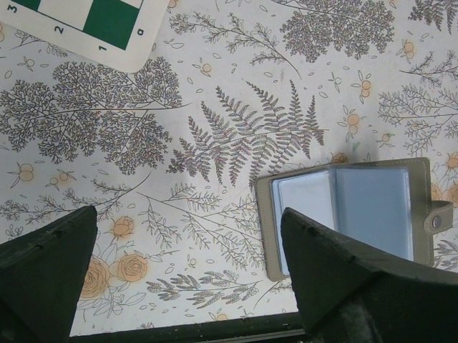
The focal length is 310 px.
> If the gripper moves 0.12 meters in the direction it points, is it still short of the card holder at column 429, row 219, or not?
nope
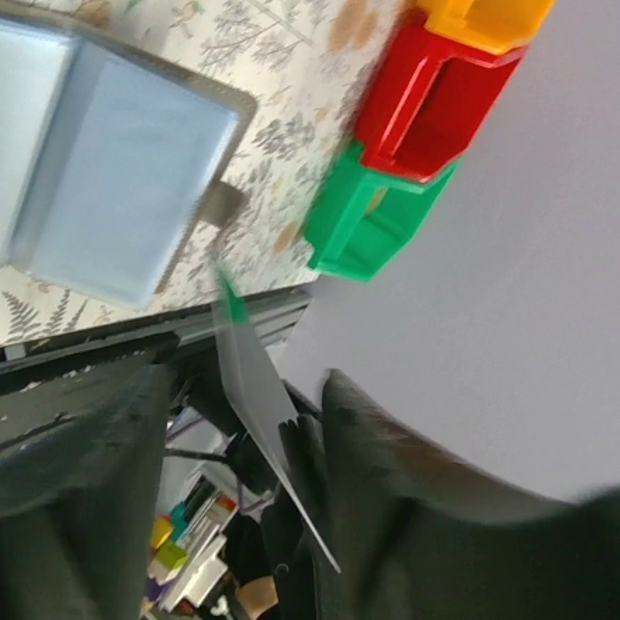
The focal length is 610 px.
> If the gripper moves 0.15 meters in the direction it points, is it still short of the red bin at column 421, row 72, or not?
yep
